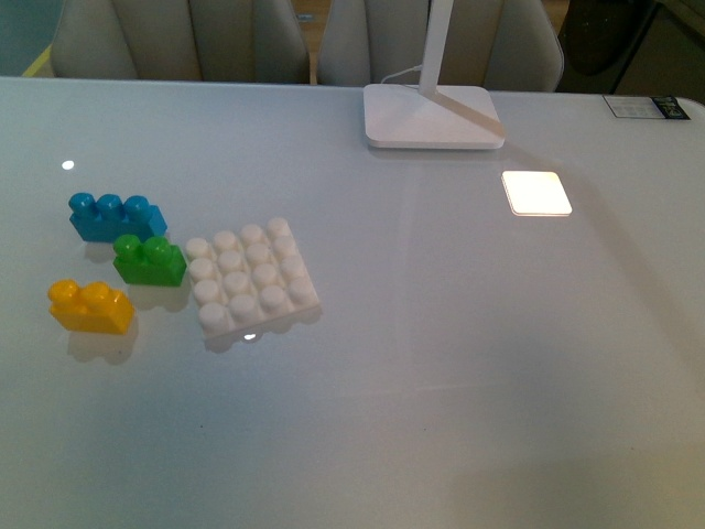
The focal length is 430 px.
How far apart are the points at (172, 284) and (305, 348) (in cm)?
16.3
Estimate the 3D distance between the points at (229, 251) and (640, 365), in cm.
45.5
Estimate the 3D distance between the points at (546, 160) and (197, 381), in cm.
59.3
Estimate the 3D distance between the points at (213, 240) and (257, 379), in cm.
18.2
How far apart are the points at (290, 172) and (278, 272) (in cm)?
19.2
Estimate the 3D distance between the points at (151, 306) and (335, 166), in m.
0.369
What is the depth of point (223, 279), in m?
0.486
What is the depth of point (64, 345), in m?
0.450
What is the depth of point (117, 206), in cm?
50.8
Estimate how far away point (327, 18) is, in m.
0.806
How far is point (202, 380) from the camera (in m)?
0.431
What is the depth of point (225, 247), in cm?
50.9
